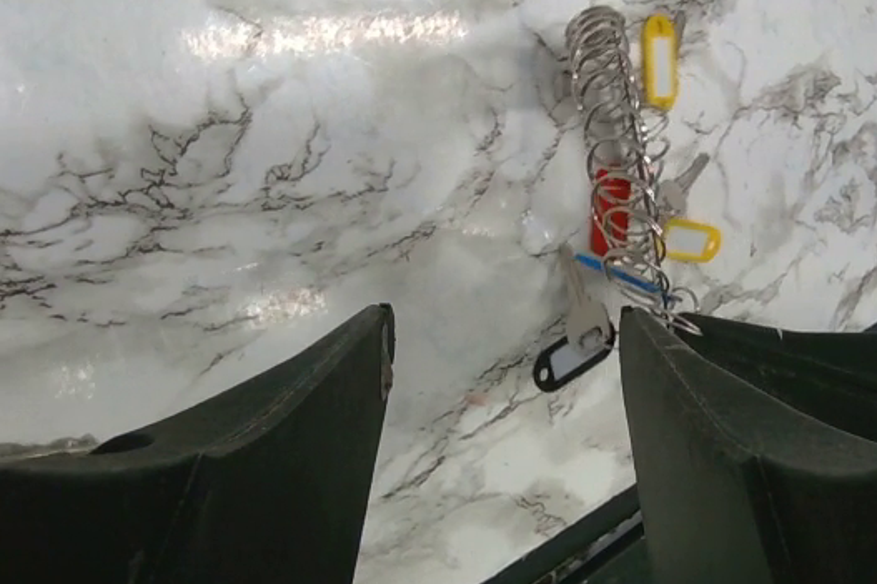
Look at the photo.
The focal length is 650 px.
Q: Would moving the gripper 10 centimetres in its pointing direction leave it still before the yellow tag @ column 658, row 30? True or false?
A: true
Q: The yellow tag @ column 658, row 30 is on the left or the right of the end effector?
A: right
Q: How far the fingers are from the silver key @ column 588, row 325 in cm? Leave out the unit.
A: 16.8
